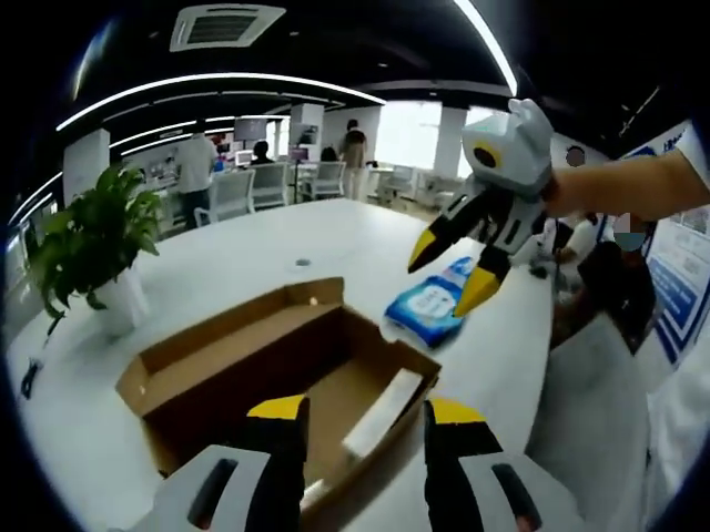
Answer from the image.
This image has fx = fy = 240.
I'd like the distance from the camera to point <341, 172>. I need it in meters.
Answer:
3.169 m
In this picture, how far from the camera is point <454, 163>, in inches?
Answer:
171.7 in
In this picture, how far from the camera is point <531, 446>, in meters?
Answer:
0.222 m
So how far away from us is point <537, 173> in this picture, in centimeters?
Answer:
13.3 cm
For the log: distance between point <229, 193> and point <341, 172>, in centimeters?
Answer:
187.5 cm
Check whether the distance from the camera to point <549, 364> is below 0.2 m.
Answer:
no
